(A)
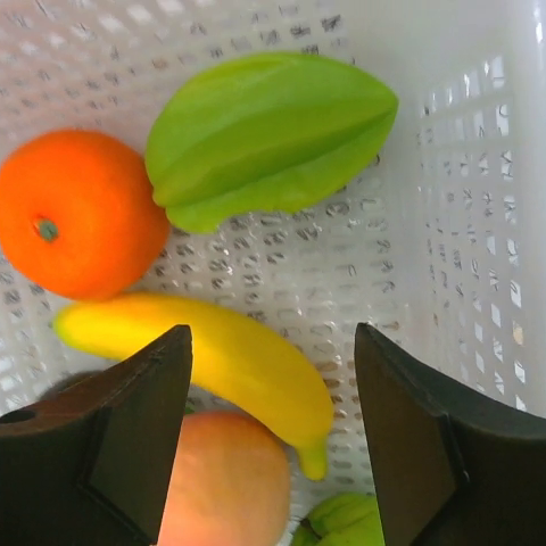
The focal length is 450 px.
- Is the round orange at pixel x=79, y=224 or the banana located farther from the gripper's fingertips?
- The round orange.
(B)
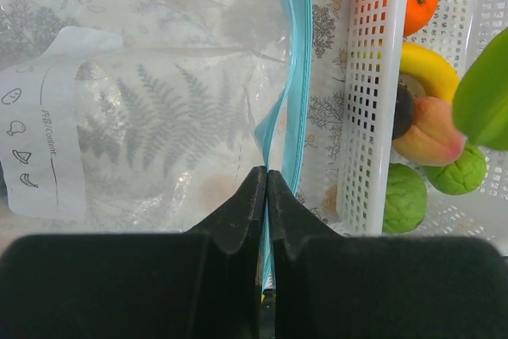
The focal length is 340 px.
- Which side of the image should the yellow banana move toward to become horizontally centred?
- Left.
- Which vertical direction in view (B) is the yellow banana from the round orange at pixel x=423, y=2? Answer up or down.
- Down.
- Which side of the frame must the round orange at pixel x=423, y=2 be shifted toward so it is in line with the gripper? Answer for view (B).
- Left.
